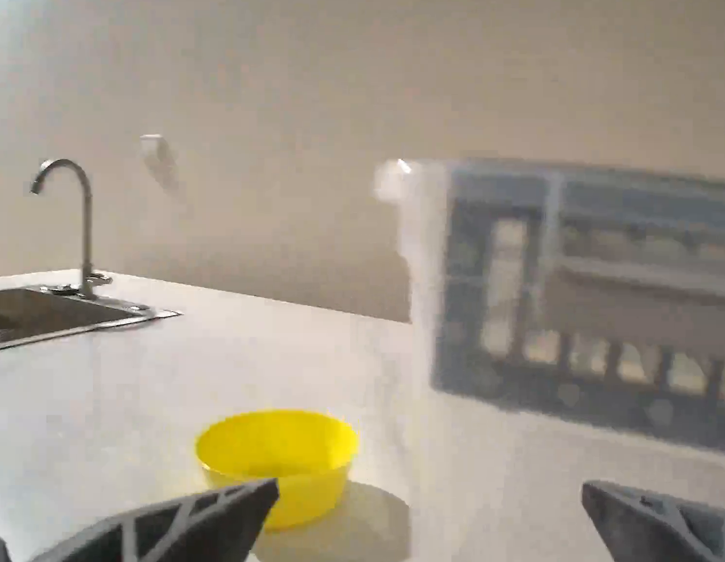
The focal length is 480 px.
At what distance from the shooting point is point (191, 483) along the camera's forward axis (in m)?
0.363

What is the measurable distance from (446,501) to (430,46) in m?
1.225

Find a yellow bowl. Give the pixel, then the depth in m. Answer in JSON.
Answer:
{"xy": [279, 460], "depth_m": 0.390}

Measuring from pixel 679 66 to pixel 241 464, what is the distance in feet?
3.876

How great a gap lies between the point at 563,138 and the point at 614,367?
3.521 feet

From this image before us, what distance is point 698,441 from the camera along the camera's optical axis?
0.143 meters

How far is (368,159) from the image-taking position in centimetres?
129.7

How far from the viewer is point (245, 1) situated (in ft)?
4.637

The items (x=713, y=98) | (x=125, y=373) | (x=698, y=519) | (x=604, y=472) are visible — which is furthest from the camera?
(x=713, y=98)

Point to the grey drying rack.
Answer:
(717,343)

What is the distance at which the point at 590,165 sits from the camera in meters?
1.067

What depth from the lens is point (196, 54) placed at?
58.99 inches

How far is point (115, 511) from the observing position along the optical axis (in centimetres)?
31.9

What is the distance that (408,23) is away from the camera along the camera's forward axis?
4.008ft

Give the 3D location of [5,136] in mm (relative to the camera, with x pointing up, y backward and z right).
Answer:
(632, -1959, -1505)

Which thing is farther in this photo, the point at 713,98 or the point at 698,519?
the point at 713,98

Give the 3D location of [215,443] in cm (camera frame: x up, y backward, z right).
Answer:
(-12.2, -36.2, -11.6)

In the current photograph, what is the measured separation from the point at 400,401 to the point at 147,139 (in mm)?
1413

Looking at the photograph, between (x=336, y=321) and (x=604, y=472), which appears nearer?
(x=604, y=472)
